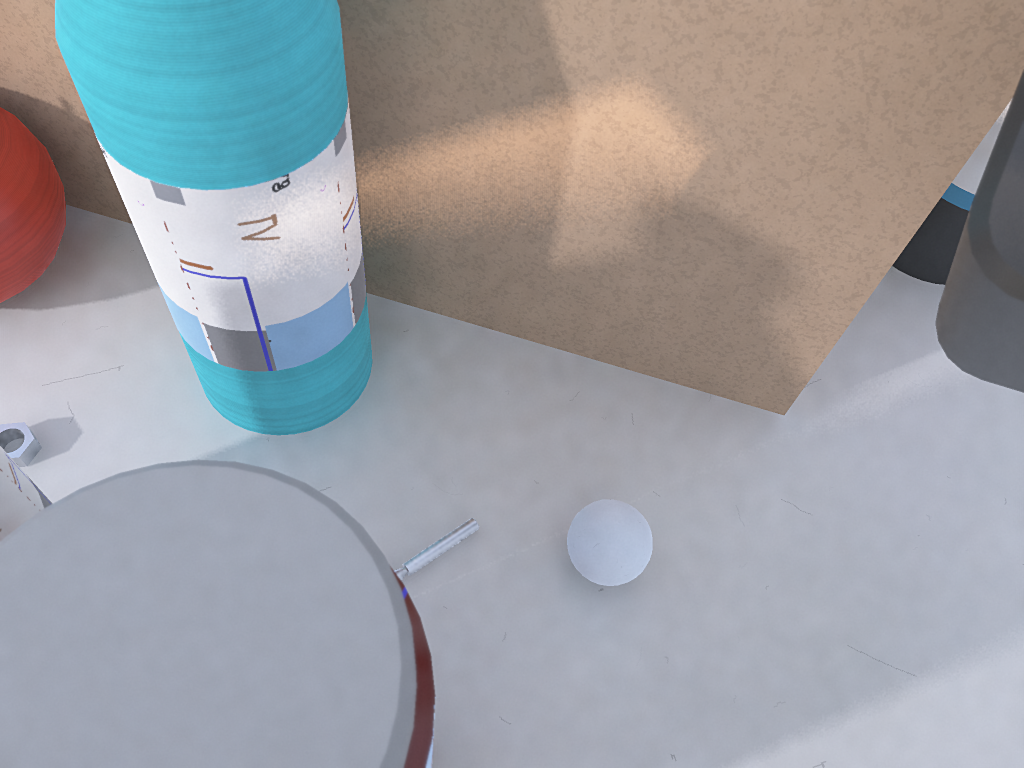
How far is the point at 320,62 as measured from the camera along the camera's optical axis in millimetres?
182

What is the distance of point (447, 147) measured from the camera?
0.819ft

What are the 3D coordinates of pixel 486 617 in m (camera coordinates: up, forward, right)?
(-0.072, 0.260, -0.008)

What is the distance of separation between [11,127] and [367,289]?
12.6 cm

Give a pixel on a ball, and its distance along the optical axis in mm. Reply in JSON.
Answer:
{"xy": [609, 542], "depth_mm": 250}

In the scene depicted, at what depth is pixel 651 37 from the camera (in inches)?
7.96

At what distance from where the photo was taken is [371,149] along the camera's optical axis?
25.9 centimetres

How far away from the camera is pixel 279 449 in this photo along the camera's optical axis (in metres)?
0.284

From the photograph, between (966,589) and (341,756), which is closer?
(341,756)

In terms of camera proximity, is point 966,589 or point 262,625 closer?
point 262,625

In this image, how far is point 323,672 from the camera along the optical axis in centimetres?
11.7

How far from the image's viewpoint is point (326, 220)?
0.711 feet

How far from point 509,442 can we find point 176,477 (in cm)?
17.0

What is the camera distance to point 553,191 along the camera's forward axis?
0.252 metres

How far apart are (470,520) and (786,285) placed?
0.401ft

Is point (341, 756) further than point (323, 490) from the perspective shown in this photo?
No

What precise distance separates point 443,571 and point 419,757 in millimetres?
137

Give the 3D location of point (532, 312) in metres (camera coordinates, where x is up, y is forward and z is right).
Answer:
(0.026, 0.302, 0.007)
